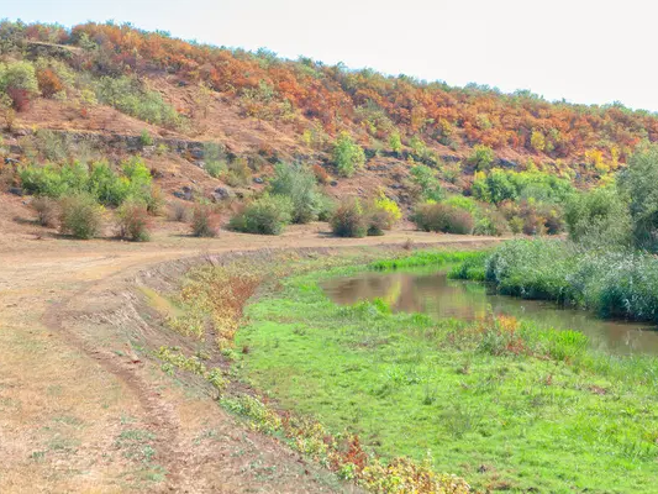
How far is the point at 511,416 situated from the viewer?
9884 millimetres

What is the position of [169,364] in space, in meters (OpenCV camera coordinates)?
(-2.83, 2.09, 11.38)

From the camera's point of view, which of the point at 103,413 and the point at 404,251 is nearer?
the point at 103,413

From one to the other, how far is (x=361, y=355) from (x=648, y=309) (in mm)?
10789

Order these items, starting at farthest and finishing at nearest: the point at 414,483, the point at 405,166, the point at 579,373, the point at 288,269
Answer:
1. the point at 405,166
2. the point at 288,269
3. the point at 579,373
4. the point at 414,483

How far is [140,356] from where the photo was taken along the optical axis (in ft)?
37.3

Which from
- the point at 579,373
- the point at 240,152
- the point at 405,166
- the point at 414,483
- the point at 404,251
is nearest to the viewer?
the point at 414,483

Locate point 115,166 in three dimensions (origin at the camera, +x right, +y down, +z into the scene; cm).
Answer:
(-1460, -553, 4375)

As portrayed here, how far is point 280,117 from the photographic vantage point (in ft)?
218

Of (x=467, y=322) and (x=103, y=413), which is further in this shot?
(x=467, y=322)

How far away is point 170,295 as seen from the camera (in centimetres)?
1996

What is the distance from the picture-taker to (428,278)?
33.8 metres

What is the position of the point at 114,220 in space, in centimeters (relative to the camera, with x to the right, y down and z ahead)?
(-1178, -146, 3512)

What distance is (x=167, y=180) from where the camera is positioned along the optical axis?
45.2 metres

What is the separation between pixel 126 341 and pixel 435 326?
8.60 meters

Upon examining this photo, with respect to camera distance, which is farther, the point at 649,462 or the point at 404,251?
the point at 404,251

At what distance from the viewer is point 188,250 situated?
31.1m

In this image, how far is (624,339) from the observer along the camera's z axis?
17932mm

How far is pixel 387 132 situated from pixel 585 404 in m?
67.1

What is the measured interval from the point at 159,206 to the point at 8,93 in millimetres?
15924

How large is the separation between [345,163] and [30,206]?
33.3 meters

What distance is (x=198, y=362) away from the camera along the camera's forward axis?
41.1 ft

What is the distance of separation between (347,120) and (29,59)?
34.3m
